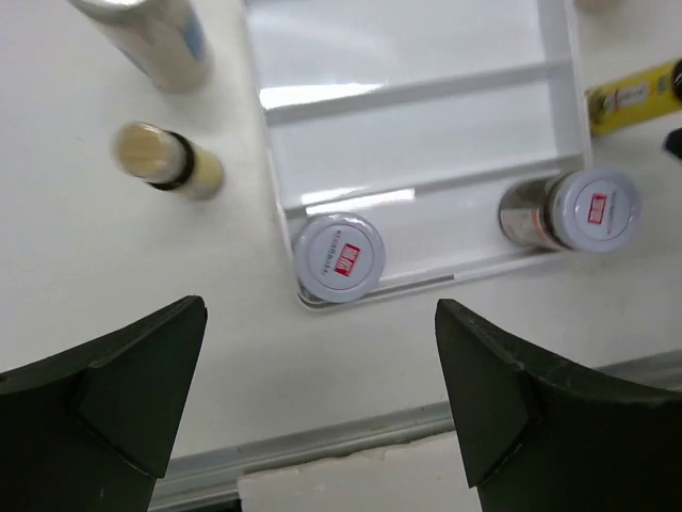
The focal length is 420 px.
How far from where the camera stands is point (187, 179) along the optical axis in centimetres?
25.6

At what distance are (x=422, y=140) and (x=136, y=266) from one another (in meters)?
0.27

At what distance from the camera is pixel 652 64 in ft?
1.30

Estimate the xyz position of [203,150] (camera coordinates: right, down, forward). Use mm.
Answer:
(-93, -78, 298)

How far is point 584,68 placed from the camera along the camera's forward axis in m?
0.39

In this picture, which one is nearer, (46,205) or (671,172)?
(46,205)

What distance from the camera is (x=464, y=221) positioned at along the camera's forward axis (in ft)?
1.26

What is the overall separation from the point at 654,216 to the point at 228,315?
16.87 inches

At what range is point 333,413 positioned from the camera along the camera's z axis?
397mm

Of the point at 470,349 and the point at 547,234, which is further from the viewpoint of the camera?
the point at 547,234

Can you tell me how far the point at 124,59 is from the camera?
339 mm

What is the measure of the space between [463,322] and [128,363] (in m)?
0.09

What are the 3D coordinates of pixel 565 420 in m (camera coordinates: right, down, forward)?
(0.037, 0.026, 0.066)

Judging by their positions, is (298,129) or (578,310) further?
(578,310)

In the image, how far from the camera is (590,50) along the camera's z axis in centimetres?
38.8

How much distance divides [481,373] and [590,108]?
36.6 centimetres

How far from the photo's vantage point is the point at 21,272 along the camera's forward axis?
1.140ft

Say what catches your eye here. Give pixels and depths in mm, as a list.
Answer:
- yellow bottle (168,160): 215 mm
- white shaker (149,37): 240 mm
